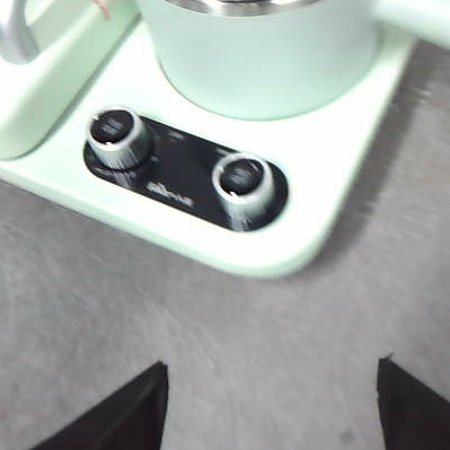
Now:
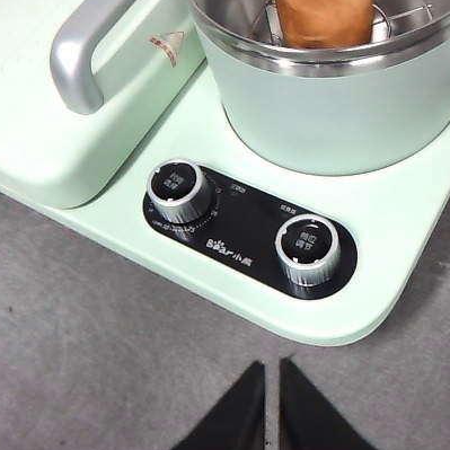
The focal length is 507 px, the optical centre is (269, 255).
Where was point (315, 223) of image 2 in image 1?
[249, 161]
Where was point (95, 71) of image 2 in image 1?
[29, 23]
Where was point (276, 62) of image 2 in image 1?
[205, 2]
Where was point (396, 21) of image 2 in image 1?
out of view
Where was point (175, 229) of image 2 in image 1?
[116, 174]
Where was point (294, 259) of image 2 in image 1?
[232, 194]
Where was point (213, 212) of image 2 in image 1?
[153, 158]
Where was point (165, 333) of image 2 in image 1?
[112, 280]
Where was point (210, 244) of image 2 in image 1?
[151, 186]
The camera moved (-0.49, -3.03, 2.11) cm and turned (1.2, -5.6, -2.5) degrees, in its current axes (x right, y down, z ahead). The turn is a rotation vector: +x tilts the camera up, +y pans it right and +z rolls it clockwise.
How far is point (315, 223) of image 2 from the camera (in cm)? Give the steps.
Same point in image 1: (249, 161)
Lens distortion: small
Without the rotation = (249, 161) rotated by (-1.2, 5.6, 2.5) degrees = (302, 172)
Parallax in y = 172 - 223 = -51 px
Pixels from centre = 172 - 255 = -83 px
Depth = (focal length × move down - pixels from centre × move ahead) / parallax = (507 × (-3.03) - (-83) × 2.11) / (-51) = (-1536.21 - (-175.13)) / (-51) = -1361.08 / (-51) = 26.7 cm
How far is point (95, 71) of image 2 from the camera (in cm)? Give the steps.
Same point in image 1: (29, 23)
Lens distortion: small
Without the rotation = (29, 23) rotated by (-1.2, 5.6, 2.5) degrees = (98, 36)
Parallax in y = 36 - 71 = -35 px
Pixels from centre = 36 - 255 = -219 px
Depth = (focal length × move down - pixels from centre × move ahead) / parallax = (507 × (-3.03) - (-219) × 2.11) / (-35) = (-1536.21 - (-462.09)) / (-35) = -1074.12 / (-35) = 30.7 cm
